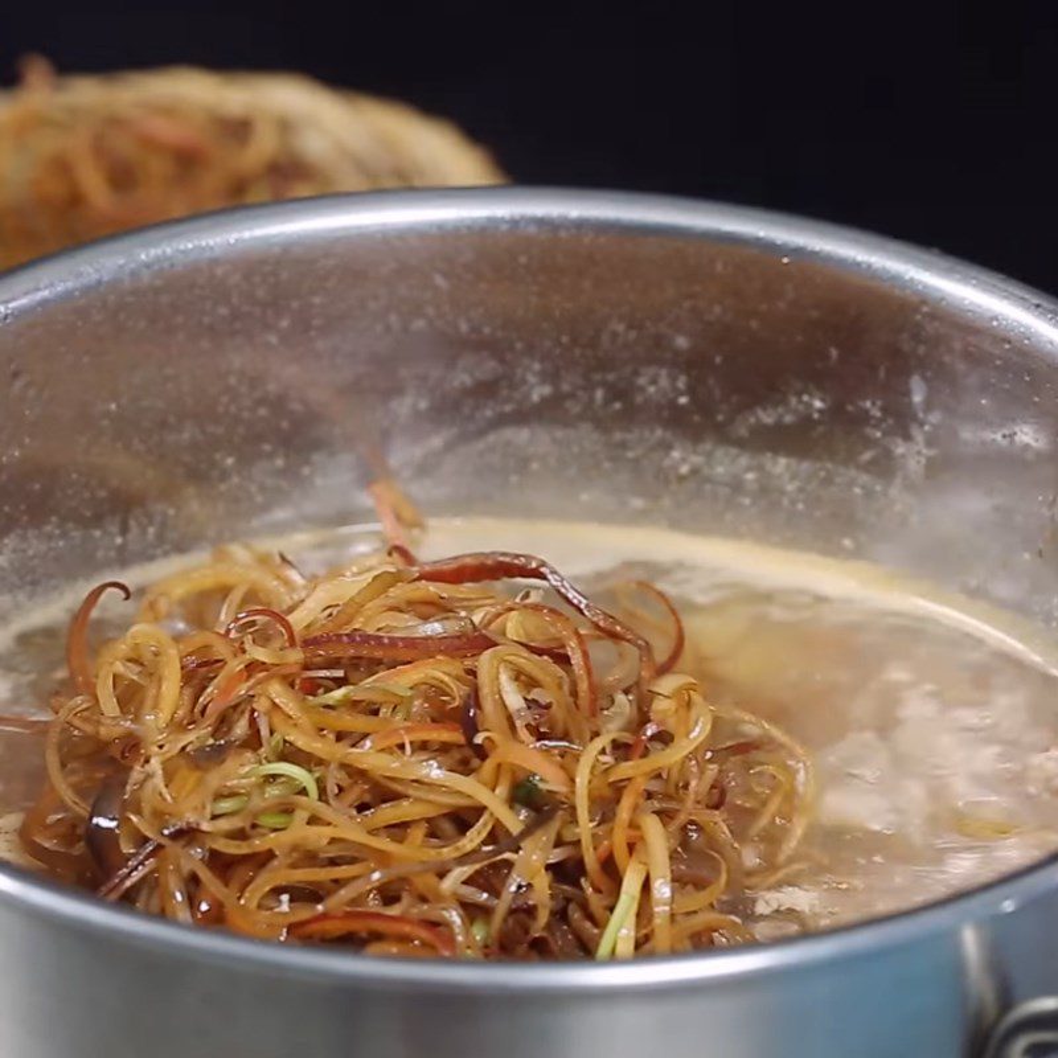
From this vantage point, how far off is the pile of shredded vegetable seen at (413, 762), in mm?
506 mm
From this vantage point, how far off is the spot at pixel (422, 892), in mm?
489 mm
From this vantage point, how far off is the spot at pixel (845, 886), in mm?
547 mm
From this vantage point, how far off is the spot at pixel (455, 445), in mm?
671 mm
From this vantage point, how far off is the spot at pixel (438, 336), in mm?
654 mm
